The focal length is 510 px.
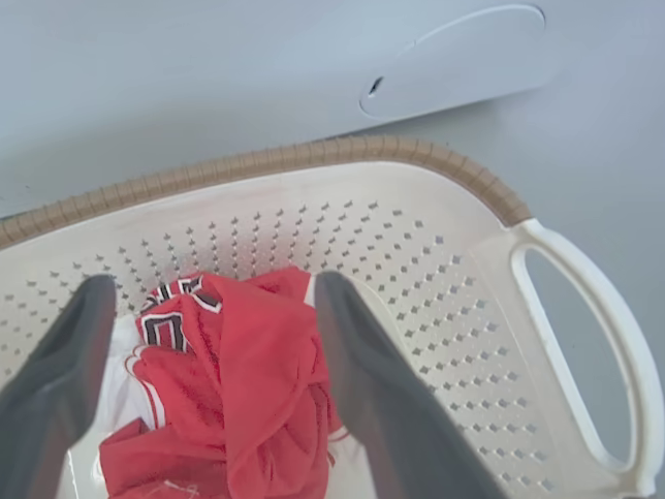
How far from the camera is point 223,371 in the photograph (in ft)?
0.83

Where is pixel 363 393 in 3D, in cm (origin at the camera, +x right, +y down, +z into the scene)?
(0.5, 2.2, 8.0)

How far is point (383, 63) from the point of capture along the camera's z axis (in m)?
0.31

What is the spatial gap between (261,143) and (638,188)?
31.4cm

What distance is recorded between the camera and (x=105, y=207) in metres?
0.23

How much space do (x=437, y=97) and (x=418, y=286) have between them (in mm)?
146

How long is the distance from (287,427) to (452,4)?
234 millimetres

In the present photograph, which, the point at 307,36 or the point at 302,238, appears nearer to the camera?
the point at 307,36

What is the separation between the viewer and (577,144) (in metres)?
0.47

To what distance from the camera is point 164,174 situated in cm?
22.8

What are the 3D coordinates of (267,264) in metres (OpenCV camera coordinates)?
(-0.042, 0.010, 0.330)

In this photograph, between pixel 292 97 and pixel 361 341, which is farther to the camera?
pixel 292 97

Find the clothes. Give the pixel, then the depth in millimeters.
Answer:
(229, 440), 235 millimeters

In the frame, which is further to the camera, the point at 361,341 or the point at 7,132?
the point at 7,132

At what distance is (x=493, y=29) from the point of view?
319 millimetres

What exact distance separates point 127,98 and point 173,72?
0.096 feet

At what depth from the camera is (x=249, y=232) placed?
0.956 ft

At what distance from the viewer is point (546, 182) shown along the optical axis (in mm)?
449
